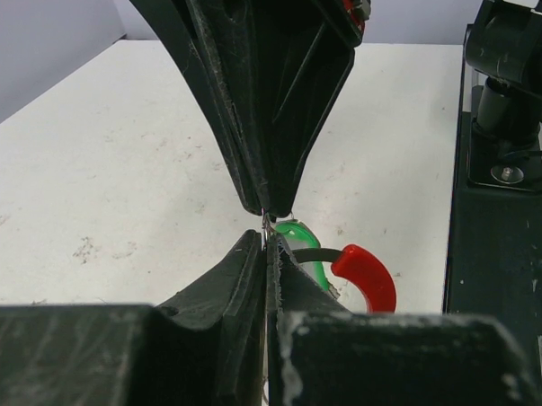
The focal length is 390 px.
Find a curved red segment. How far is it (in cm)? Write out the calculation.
Pixel: (356, 266)
Endpoints: (359, 288), (383, 266)
Size in pixels = sqrt((383 - 359)**2 + (288 - 266)**2) = 33 px
Physical size ~ 1.4 cm
Depth = focal length * physical size / size in pixels = 390 * 1.4 / 33 = 16.5 cm
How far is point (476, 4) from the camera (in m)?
0.637
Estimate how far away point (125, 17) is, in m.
0.897
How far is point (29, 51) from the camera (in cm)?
71.3
